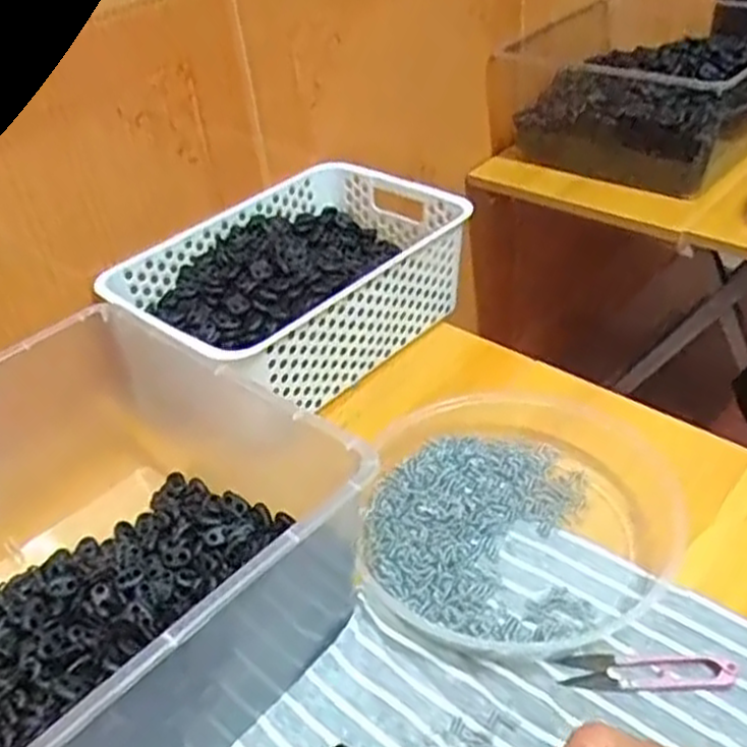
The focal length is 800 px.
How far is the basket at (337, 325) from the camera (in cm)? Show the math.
Opposite edges: (94, 292), (472, 209)
Real size ≈ 36.6 cm
Size in the image = √((472 − 94)² + (292 − 209)²) = 387 px
Depth = focal length × real size / size in the image = 800 × 36.6 / 387 = 75.7 cm
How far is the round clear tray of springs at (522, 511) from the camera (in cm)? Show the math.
Opposite edges: (360, 531), (686, 531)
Real size ≈ 23.3 cm
Size in the image = 686 − 360 = 326 px
Depth = focal length × real size / size in the image = 800 × 23.3 / 326 = 57.2 cm
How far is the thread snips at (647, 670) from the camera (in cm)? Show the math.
Opposite edges: (560, 664), (737, 667)
Real size ≈ 10.7 cm
Size in the image = √((737 − 560)² + (667 − 664)²) = 177 px
Depth = focal length × real size / size in the image = 800 × 10.7 / 177 = 48.4 cm
